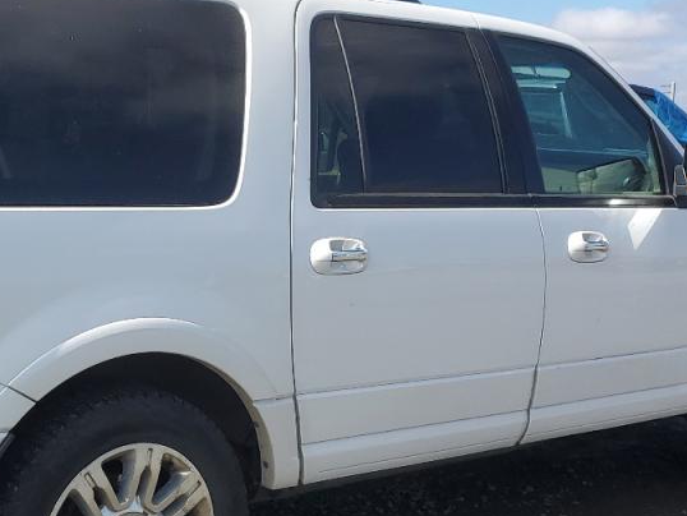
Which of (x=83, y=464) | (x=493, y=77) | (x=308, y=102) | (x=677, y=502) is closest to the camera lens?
(x=83, y=464)

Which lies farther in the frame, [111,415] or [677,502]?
[677,502]

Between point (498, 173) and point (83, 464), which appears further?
point (498, 173)

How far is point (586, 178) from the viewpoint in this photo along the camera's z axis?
4.77 meters

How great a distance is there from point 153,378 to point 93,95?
2.63 ft

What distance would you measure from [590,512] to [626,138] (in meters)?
1.56

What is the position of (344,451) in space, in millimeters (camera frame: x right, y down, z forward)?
(1, 597, 3840)

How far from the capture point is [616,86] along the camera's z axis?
4.96 meters

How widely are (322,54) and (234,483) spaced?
1326 millimetres

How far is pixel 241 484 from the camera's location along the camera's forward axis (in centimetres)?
356

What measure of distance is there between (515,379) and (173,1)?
69.2 inches

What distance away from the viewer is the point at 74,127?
323 cm

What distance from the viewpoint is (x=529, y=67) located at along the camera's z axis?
4.64 metres

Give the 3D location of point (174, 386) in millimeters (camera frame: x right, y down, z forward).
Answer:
(-483, 367, 3514)

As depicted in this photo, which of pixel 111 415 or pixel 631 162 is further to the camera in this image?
pixel 631 162

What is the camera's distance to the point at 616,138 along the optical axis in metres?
4.88

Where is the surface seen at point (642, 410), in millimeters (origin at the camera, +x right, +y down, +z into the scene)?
(1127, 584, 4885)

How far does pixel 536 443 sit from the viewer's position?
4600 millimetres

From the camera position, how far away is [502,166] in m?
4.35

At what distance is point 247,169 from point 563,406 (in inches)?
65.0

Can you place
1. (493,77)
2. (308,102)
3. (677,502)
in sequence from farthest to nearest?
(677,502)
(493,77)
(308,102)

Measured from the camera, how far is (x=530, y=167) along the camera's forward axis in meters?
4.44

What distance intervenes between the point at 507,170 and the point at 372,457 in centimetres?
112
